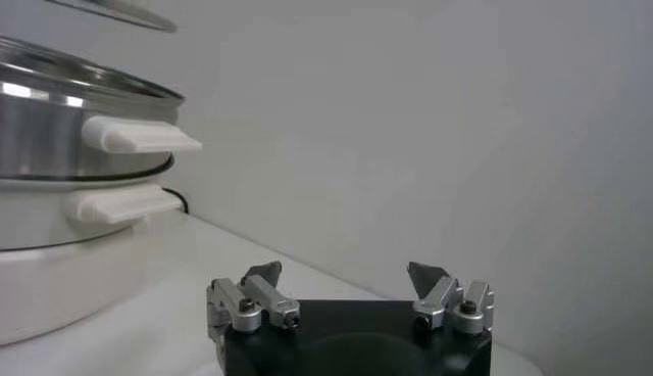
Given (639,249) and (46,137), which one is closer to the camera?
(46,137)

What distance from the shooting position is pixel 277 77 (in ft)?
1.836

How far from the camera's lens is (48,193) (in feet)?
0.757

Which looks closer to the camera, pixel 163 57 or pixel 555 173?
pixel 555 173

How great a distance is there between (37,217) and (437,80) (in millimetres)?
479

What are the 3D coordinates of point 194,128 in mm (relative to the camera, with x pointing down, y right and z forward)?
(-115, -246, 610)

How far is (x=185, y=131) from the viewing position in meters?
0.615

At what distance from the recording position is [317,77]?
1.776ft

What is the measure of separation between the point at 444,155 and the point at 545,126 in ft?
0.452

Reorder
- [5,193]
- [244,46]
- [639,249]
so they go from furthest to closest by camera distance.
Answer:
[244,46], [639,249], [5,193]

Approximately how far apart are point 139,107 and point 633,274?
62.0 centimetres

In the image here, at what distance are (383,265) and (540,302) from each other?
0.234m

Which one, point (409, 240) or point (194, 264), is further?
point (409, 240)

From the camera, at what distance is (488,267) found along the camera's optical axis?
1.663ft

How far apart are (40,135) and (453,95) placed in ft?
1.535

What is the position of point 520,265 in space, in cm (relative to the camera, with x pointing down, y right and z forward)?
(10.7, 28.0, 49.4)

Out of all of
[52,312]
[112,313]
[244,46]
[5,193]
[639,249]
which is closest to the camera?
[5,193]

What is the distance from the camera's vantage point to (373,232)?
1.797ft

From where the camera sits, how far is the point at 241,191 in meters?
0.601

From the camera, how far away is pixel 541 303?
0.493 metres

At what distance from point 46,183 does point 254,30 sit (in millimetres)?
433

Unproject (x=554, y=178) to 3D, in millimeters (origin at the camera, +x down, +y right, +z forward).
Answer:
(-19, 312, 467)

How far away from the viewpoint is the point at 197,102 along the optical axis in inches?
23.70
